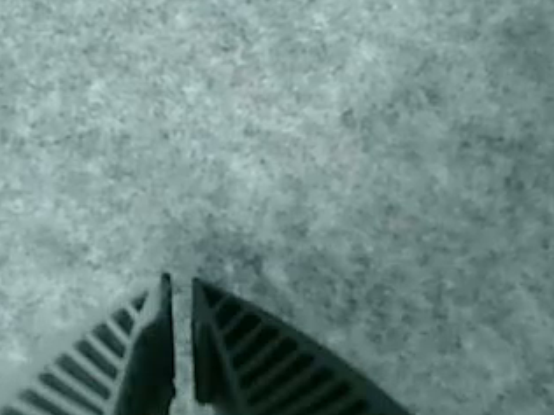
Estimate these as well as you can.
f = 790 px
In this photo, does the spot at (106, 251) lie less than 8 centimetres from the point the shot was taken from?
No.
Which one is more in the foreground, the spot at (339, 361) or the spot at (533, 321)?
The spot at (339, 361).
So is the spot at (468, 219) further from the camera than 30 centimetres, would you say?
No.
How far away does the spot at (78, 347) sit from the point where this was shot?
10.8 centimetres.
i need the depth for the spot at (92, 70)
13.4 centimetres.
